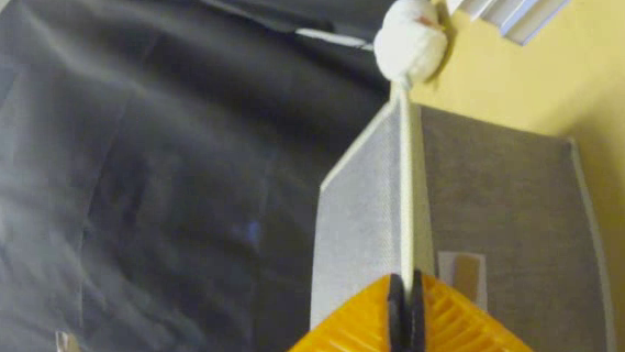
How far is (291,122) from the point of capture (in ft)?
2.781

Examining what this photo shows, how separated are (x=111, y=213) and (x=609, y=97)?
86.6cm

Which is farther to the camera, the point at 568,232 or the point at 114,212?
the point at 114,212

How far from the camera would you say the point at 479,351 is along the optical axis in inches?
3.36

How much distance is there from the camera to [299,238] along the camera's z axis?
766 mm

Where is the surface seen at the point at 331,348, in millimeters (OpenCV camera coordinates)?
(2, 60, 100)

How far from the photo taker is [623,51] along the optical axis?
0.200 metres

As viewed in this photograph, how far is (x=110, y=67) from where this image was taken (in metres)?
0.794

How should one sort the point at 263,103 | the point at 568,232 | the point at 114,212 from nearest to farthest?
the point at 568,232
the point at 114,212
the point at 263,103

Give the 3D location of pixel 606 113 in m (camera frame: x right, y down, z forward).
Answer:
(0.239, -0.055, 0.219)

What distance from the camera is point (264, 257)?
2.431ft

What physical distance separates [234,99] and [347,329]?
79.7 cm

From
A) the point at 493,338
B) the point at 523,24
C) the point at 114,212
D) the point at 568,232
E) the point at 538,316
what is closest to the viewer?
the point at 493,338

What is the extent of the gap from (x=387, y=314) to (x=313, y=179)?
696mm

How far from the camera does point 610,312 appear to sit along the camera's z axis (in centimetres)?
17.7

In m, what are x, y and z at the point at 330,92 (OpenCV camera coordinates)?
(0.040, -0.241, 0.899)

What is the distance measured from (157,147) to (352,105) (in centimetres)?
49.4

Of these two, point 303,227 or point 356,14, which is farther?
point 356,14

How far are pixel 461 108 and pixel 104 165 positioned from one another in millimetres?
750

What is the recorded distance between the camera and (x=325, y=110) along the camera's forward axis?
2.889 feet

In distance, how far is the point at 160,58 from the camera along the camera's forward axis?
0.829 meters

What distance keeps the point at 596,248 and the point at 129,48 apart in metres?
1.038

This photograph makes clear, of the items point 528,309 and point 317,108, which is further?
point 317,108
